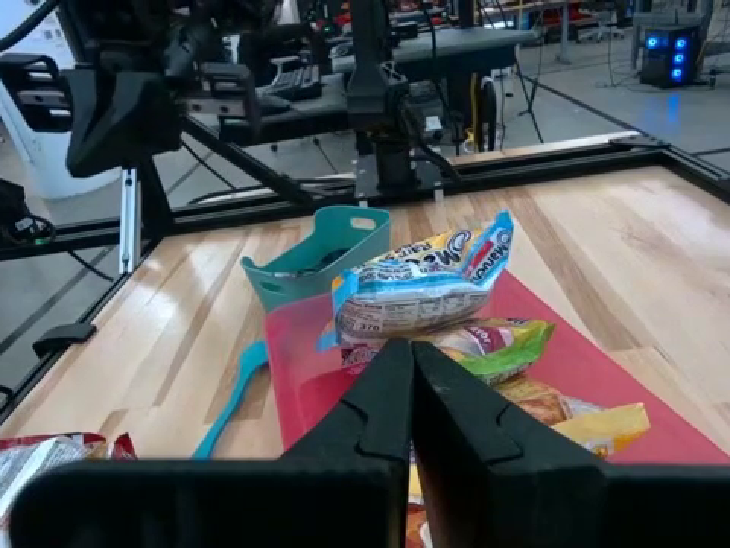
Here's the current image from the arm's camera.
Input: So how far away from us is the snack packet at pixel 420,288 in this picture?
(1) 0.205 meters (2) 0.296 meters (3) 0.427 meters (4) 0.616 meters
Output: (2)
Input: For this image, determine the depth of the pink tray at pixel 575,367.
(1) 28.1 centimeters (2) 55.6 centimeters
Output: (1)
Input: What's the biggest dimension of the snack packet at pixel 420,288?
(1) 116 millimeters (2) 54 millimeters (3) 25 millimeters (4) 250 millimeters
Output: (1)
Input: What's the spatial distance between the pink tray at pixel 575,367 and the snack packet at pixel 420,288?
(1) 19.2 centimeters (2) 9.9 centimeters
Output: (2)
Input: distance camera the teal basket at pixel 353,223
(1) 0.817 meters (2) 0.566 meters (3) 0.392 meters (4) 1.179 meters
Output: (2)
